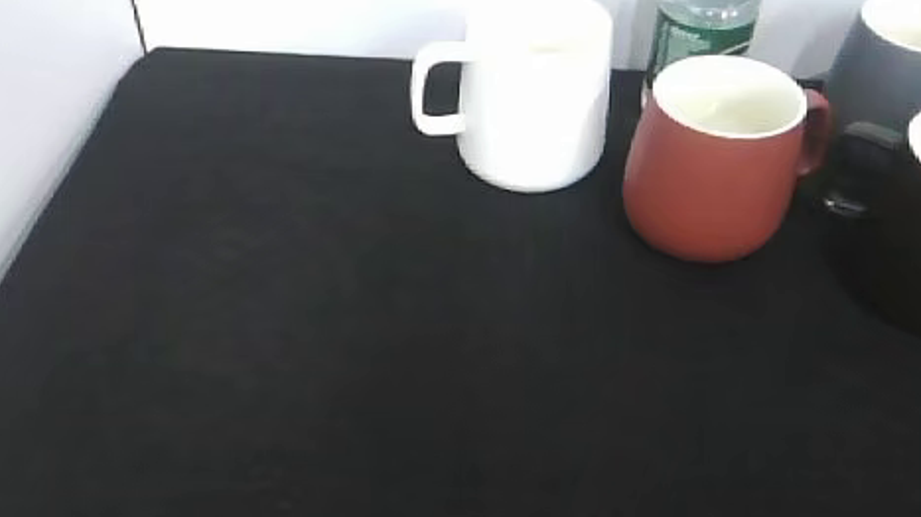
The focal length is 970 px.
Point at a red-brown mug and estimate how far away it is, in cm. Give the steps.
Location: (760, 123)
Endpoints: (689, 258), (758, 61)
Apparent size = sqrt((758 - 689)^2 + (258 - 61)^2) = 209 px
Physical size ≈ 10.9 cm
Depth = focal length * physical size / apparent size = 970 * 10.9 / 209 = 50.6 cm
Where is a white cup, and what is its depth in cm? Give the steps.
Location: (527, 127)
Endpoints: (504, 186), (514, 0)
Apparent size = sqrt((514 - 504)^2 + (186 - 0)^2) = 186 px
Physical size ≈ 11.1 cm
Depth = focal length * physical size / apparent size = 970 * 11.1 / 186 = 57.9 cm
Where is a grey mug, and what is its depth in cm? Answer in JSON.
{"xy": [918, 52], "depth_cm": 52.2}
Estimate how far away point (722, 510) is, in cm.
40.2
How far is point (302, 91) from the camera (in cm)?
63.5
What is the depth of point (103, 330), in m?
0.475
